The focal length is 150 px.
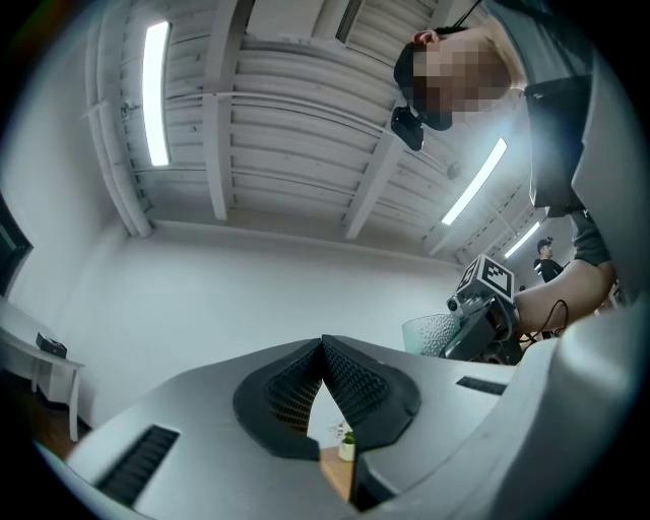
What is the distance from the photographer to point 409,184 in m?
1.679

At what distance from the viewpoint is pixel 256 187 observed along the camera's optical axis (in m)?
1.586

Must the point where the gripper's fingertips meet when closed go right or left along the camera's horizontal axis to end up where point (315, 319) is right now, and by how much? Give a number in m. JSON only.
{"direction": "left", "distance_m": 0.113}

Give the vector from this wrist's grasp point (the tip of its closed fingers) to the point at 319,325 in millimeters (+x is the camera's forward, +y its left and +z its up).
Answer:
(1278, 72, -599)

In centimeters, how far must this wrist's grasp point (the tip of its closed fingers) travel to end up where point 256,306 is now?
147.1

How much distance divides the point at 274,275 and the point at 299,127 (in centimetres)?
151.2

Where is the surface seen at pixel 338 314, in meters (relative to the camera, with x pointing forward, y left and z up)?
(1.502, -0.128, -0.583)

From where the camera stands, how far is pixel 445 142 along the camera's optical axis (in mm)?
1254

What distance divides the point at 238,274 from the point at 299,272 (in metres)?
0.659

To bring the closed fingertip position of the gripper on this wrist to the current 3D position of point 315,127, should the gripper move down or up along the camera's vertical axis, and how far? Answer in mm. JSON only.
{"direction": "up", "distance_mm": 1281}

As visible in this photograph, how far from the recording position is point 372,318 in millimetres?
1553

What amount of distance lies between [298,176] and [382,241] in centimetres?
147.5

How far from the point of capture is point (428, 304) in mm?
1858

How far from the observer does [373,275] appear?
193.3 cm

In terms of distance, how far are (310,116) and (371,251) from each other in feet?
5.727

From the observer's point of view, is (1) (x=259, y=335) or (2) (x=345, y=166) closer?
(1) (x=259, y=335)

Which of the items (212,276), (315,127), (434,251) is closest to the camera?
(315,127)

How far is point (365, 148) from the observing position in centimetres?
136.9

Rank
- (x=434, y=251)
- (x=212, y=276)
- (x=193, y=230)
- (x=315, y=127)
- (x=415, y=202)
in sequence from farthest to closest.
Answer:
1. (x=434, y=251)
2. (x=415, y=202)
3. (x=193, y=230)
4. (x=212, y=276)
5. (x=315, y=127)

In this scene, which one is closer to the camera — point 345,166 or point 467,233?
point 345,166

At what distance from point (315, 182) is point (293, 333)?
1.587 meters

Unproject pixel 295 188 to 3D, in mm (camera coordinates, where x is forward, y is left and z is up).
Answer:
(1657, 358, 794)

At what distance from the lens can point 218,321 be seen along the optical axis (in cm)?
116.0

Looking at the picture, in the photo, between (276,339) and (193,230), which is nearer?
(276,339)

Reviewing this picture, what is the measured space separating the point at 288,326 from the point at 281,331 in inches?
3.13

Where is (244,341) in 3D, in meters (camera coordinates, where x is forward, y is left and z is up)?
(1.123, 0.700, -0.725)

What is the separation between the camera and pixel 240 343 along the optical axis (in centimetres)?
110.1
